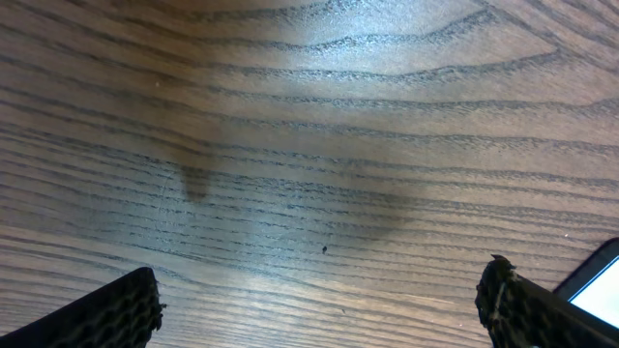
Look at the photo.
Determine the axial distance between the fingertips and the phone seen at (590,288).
4.8 centimeters.
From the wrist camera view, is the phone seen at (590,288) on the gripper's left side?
No.
